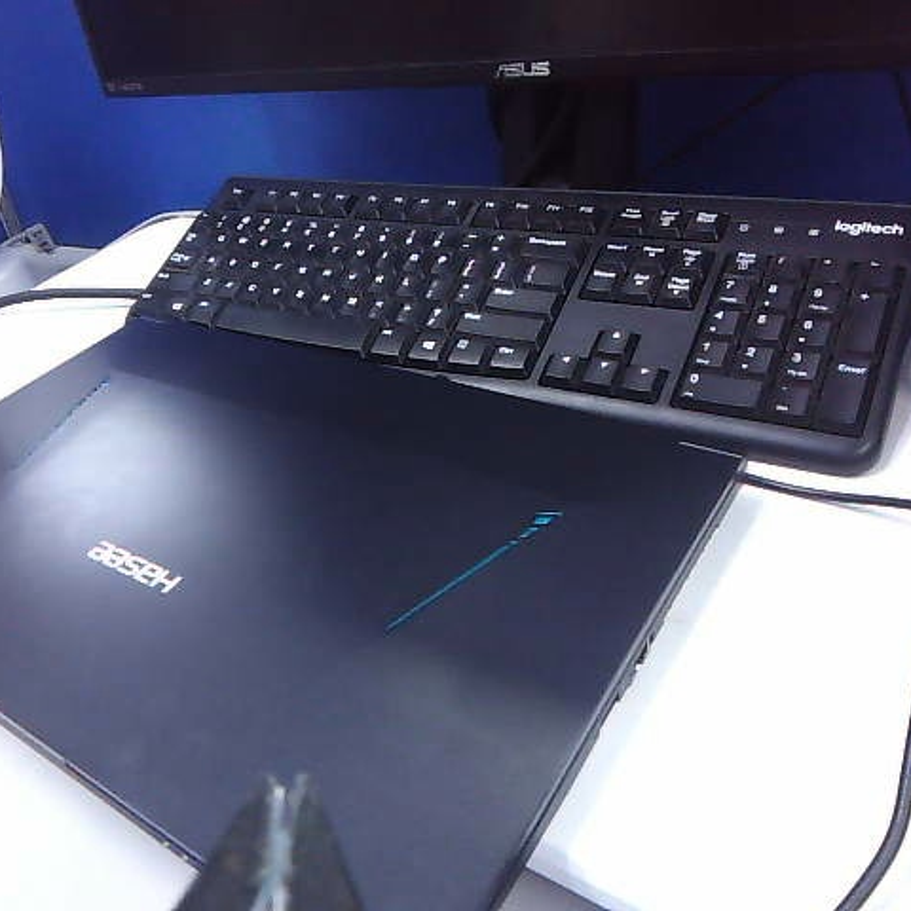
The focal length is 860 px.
Which side of the laptop do I nudge, left or right, so it ends up closer to the middle of the image? Answer: left
If the gripper's lateral error is its position minus the laptop's, with leftward positive in the camera view, is that error positive or negative? Answer: negative
Suppose the separate black keyboard near (743, 323) gets nudged to the left in the picture; would it end up more centred? Answer: yes
